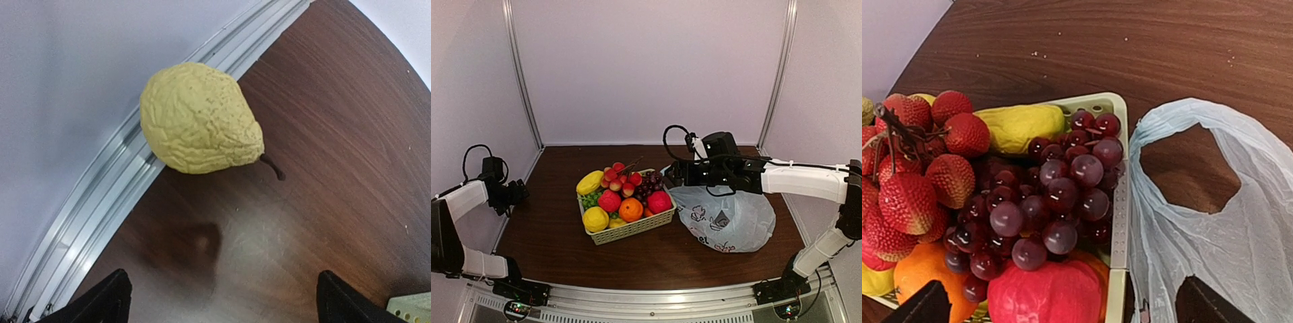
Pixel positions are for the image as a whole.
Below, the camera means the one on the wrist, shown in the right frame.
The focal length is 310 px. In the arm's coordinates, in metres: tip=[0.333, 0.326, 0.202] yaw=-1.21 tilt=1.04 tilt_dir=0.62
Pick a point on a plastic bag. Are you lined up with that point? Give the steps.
Plastic bag: at (1252, 219)
Going straight down, the gripper lands at: (1136, 302)
Offset right in the picture ~ 0.091 m
Offset up in the picture ~ 0.042 m
Picture right, in the arm's axes = (cos(yaw), sin(yaw)) = (cos(-1.21), sin(-1.21)) = (0.353, -0.936)
Picture up, in the arm's axes = (-sin(yaw), cos(yaw)) = (0.936, 0.353)
Move = offset right * picture right + offset up * picture up = 0.091 * (0.353, -0.936) + 0.042 * (0.936, 0.353) = (0.071, -0.070) m
Target = tip + move = (0.333, 0.326) + (0.071, -0.070) = (0.404, 0.256) m
Length of the move = sqrt(0.071**2 + (-0.070)**2) = 0.100 m
Lined up (within 0.02 m)? 0.100 >= 0.02, so no
